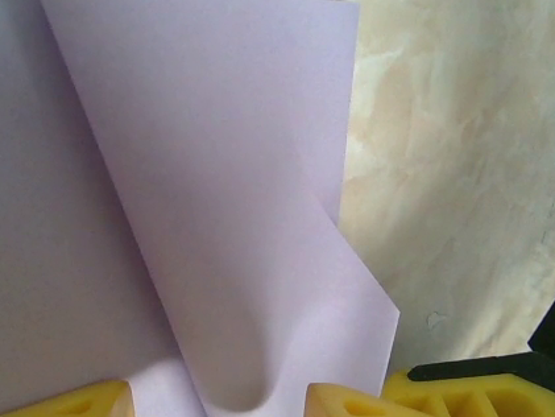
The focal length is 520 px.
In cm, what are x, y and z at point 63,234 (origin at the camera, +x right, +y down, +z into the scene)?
(-3.2, 0.4, 7.4)

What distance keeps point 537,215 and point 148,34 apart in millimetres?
231

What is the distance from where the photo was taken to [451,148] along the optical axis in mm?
168

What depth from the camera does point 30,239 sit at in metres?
0.070

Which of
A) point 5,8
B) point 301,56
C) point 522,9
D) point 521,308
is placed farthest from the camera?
point 521,308

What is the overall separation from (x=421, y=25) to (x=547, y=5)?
92 millimetres

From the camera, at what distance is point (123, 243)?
0.272 feet

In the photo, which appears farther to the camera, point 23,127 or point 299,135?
point 299,135

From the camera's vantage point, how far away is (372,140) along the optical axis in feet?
0.436

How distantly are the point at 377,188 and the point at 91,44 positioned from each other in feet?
0.296

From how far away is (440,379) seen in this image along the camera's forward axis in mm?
148

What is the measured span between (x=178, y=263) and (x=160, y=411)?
0.033 meters

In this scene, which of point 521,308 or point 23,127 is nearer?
point 23,127

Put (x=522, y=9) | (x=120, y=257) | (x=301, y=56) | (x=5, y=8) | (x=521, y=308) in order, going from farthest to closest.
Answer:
(x=521, y=308), (x=522, y=9), (x=301, y=56), (x=120, y=257), (x=5, y=8)

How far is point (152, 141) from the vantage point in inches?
3.08

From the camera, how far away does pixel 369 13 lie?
0.392 ft

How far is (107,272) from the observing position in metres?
0.082

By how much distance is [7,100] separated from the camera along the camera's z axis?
0.209 ft

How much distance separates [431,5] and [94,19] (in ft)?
0.327

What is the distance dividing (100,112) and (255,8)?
0.120 feet

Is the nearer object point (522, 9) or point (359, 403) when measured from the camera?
point (359, 403)

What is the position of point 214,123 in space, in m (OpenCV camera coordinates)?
(-0.011, -0.014, 0.086)

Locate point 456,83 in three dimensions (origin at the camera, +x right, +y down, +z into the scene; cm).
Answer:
(5.2, -3.7, 16.1)
